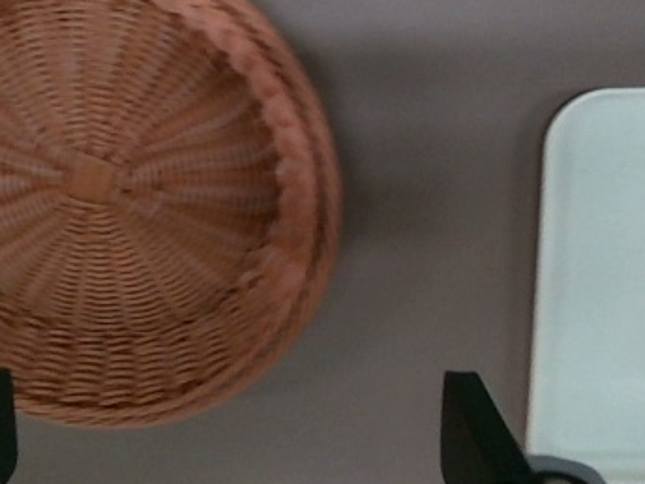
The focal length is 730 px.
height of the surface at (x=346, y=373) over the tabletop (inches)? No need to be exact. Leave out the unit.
0
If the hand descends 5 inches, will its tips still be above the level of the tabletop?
Yes
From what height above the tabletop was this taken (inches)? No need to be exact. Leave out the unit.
17
